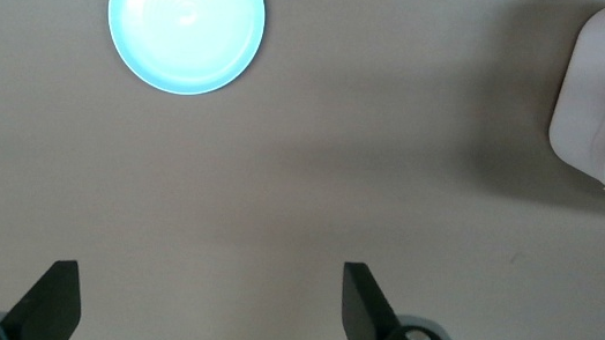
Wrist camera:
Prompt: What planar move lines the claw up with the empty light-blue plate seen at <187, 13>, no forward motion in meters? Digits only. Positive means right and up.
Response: -0.05, 0.16

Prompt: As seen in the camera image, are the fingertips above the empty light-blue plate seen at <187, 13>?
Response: no

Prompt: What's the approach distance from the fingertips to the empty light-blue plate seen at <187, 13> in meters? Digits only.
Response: 0.39

